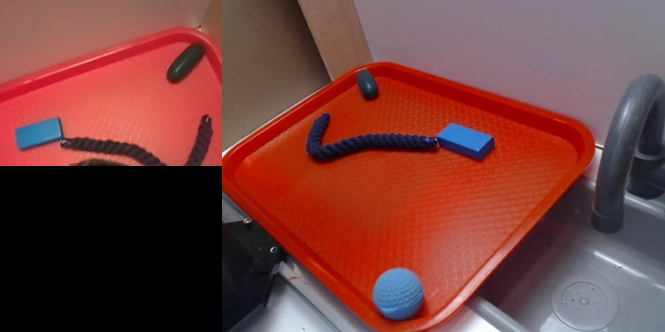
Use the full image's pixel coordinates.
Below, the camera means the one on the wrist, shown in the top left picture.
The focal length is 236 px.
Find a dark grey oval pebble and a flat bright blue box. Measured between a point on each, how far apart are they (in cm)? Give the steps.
Dark grey oval pebble: at (185, 62), depth: about 32.1 cm
Flat bright blue box: at (39, 133), depth: about 31.7 cm
Gap in the image plane: about 22.3 cm
Depth gap = 32.1 - 31.7 = 0.4 cm
Distance = sqrt(gap in the image plane^2 + depth gap^2) = sqrt(22.3^2 + 0.4^2) = 22.3 cm
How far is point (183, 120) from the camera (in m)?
0.316
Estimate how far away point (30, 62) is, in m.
0.316
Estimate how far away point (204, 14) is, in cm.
33.3
